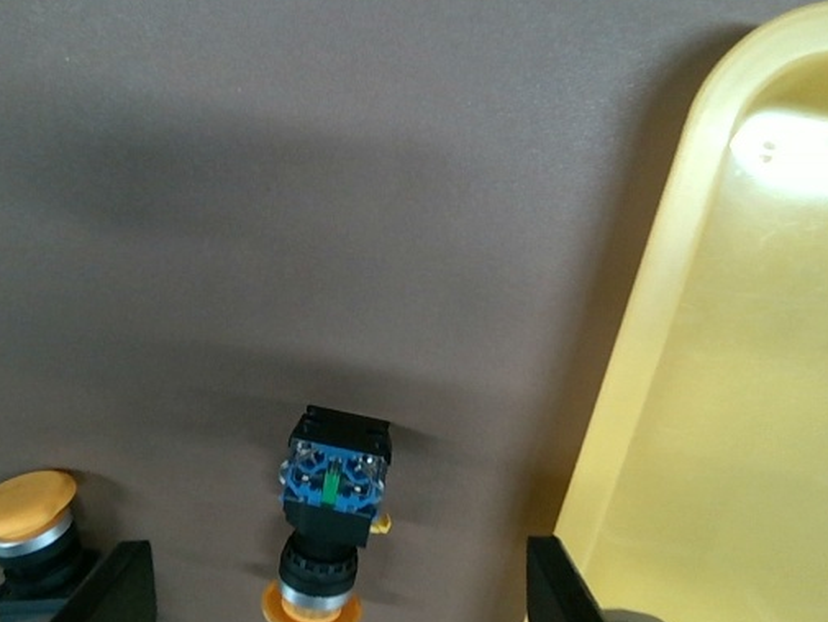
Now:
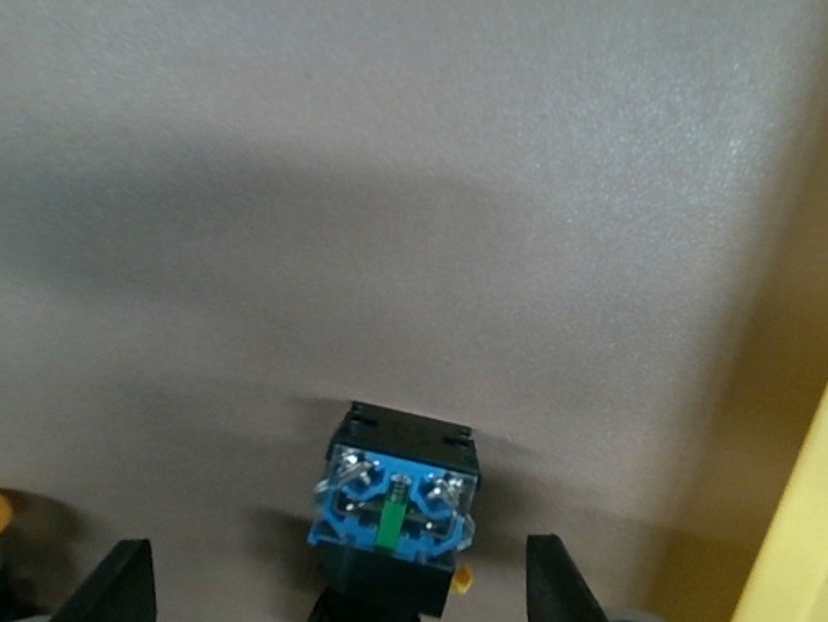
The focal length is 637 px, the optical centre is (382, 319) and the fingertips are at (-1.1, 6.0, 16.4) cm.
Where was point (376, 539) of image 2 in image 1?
[321, 498]
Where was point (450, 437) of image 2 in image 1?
[371, 429]
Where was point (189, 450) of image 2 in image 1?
[197, 441]
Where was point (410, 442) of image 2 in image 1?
[343, 433]
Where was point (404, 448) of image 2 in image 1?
[337, 439]
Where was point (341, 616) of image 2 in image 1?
[302, 548]
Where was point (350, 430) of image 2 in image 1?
[303, 428]
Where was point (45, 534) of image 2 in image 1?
[100, 500]
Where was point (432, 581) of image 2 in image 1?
[358, 524]
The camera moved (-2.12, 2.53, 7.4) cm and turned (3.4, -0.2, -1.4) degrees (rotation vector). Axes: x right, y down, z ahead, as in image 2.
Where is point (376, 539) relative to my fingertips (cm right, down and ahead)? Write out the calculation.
In image 1: (321, 498)
Lens distortion: small
Corrected for the turn = (321, 498) rotated by (-3.4, 0.2, 1.4) degrees = (317, 538)
Disparity in x = 317 − 376 = -59 px
Pixels from centre = 317 − 382 = -65 px
Depth = (focal length × move right − pixels from centre × move ahead) ÷ disparity = (637 × (-2.12) − (-65) × 7.4) ÷ (-59) = (-1350.44 − (-481)) ÷ (-59) = -869.44 ÷ (-59) = 14.7 cm
Right of the camera = (x − centre x) × depth ÷ focal length = (376 − 382) × 14.7 ÷ 637 = -0.1 cm
Down from the camera = (y − centre y) × depth ÷ focal length = (539 − 319) × 14.7 ÷ 637 = 5.1 cm
From the fingertips = (right, down, depth) − fingertips = (-0.1, 5.1, 14.7) − (-1.1, 6.0, 16.4) = (1.0, -0.9, -1.7) cm
Between the fingers? maybe
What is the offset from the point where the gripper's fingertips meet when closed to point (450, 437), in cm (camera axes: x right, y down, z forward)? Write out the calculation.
In image 1: (371, 429)
Lens distortion: small
Corrected for the turn = (371, 429) rotated by (-3.4, 0.2, 1.4) degrees = (370, 468)
Disparity in x = 370 − 450 = -80 px
Pixels from centre = 370 − 382 = -12 px
Depth = (focal length × move right − pixels from centre × move ahead) ÷ disparity = (637 × (-2.12) − (-12) × 7.4) ÷ (-80) = (-1350.44 − (-88.8)) ÷ (-80) = -1261.64 ÷ (-80) = 15.8 cm
Right of the camera = (x − centre x) × depth ÷ focal length = (450 − 382) × 15.8 ÷ 637 = 1.7 cm
Down from the camera = (y − centre y) × depth ÷ focal length = (437 − 319) × 15.8 ÷ 637 = 2.9 cm
From the fingertips = (right, down, depth) − fingertips = (1.7, 2.9, 15.8) − (-1.1, 6.0, 16.4) = (2.8, -3.1, -0.6) cm
Between the fingers? no
